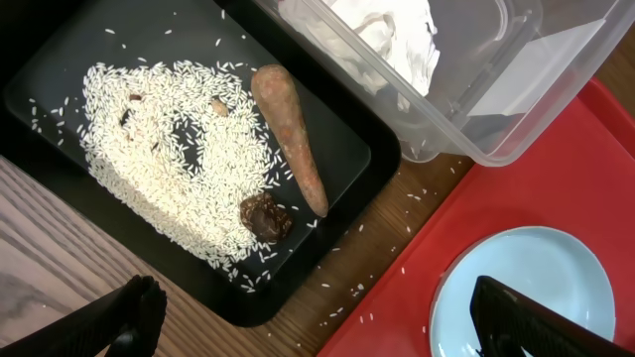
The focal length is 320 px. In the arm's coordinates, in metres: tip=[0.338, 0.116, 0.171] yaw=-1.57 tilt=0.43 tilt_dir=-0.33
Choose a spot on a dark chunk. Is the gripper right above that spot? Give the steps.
Dark chunk: pixel (265, 218)
Spot straight below the gripper: (285, 209)
Offset right in the picture ≈ -0.016 m
Offset up in the picture ≈ -0.004 m
Picture right, in the arm's axes = (cos(yaw), sin(yaw)) = (cos(-1.57), sin(-1.57)) = (0.001, -1.000)
Picture up, in the arm's axes = (-sin(yaw), cos(yaw)) = (1.000, 0.001)
Move = offset right · picture right + offset up · picture up = -0.016 · (0.001, -1.000) + (-0.004) · (1.000, 0.001) = (-0.004, 0.016) m
Goal = tip + move = (0.338, 0.116) + (-0.004, 0.016) = (0.334, 0.132) m
Length of the move = √((-0.004)² + 0.016²) = 0.016 m
Lined up (within 0.02 m)? 0.016 < 0.02, so yes
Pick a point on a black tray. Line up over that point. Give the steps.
Black tray: pixel (353, 142)
Spot straight below the gripper: (285, 209)
Offset right in the picture ≈ 0.058 m
Offset up in the picture ≈ 0.057 m
Picture right, in the arm's axes = (cos(yaw), sin(yaw)) = (cos(-1.57), sin(-1.57)) = (0.001, -1.000)
Picture up, in the arm's axes = (-sin(yaw), cos(yaw)) = (1.000, 0.001)
Move = offset right · picture right + offset up · picture up = 0.058 · (0.001, -1.000) + 0.057 · (1.000, 0.001) = (0.057, -0.058) m
Goal = tip + move = (0.338, 0.116) + (0.057, -0.058) = (0.395, 0.058) m
Length of the move = √(0.057² + (-0.058)²) = 0.081 m
Already lined up (within 0.02 m)? 0.081 ≥ 0.02, so no
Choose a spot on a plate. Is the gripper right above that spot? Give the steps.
Plate: pixel (534, 258)
Spot straight below the gripper: (285, 209)
Offset right in the picture ≈ 0.241 m
Offset up in the picture ≈ -0.051 m
Picture right, in the arm's axes = (cos(yaw), sin(yaw)) = (cos(-1.57), sin(-1.57)) = (0.001, -1.000)
Picture up, in the arm's axes = (-sin(yaw), cos(yaw)) = (1.000, 0.001)
Move = offset right · picture right + offset up · picture up = 0.241 · (0.001, -1.000) + (-0.051) · (1.000, 0.001) = (-0.051, -0.241) m
Goal = tip + move = (0.338, 0.116) + (-0.051, -0.241) = (0.287, -0.125) m
Length of the move = √((-0.051)² + (-0.241)²) = 0.246 m
Lined up (within 0.02 m)? 0.246 ≥ 0.02, so no
